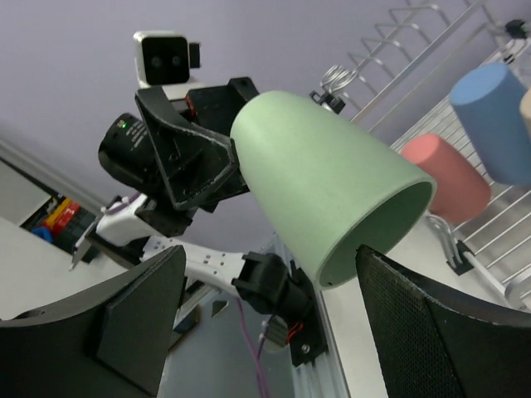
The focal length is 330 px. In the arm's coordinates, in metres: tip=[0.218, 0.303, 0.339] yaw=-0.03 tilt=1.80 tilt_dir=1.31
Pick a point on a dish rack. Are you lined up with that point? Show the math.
Dish rack: pixel (491, 244)
Going straight down, the gripper lands at: (319, 282)
Gap right in the image ≈ 0.080 m
Gap up in the image ≈ 0.207 m
Image right, in the arm's axes = (cos(yaw), sin(yaw)) = (cos(-0.03), sin(-0.03)) = (1.000, -0.030)
Image up, in the arm's axes = (-sin(yaw), cos(yaw)) = (0.030, 1.000)
Move = gap right × image right + gap up × image up = 0.080 × (1.000, -0.030) + 0.207 × (0.030, 1.000) = (0.086, 0.205) m
Target = tip + move = (0.218, 0.303) + (0.086, 0.205) = (0.304, 0.508) m
Length of the move = √(0.086² + 0.205²) = 0.222 m
Lined up (within 0.02 m)? 0.222 ≥ 0.02, so no
